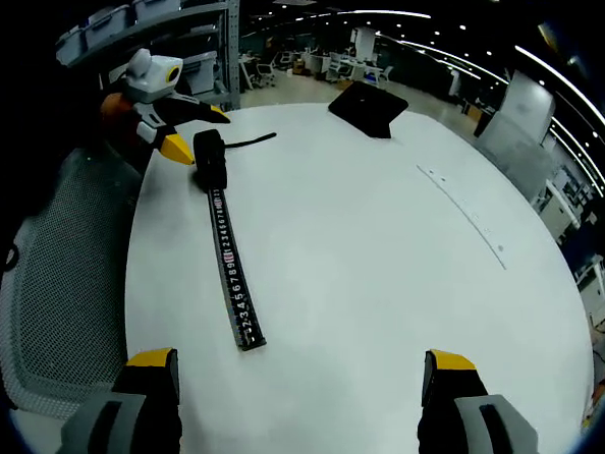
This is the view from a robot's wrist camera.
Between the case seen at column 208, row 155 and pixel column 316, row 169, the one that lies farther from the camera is pixel column 316, row 169.
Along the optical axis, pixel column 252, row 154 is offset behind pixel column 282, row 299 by 17cm.
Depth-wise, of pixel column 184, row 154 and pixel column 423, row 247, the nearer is pixel column 184, row 154.
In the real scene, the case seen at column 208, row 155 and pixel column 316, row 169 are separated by 18cm, point to point.
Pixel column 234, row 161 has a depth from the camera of 36cm.
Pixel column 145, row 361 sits 7cm from the camera.
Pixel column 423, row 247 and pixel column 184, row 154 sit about 33cm from each other.
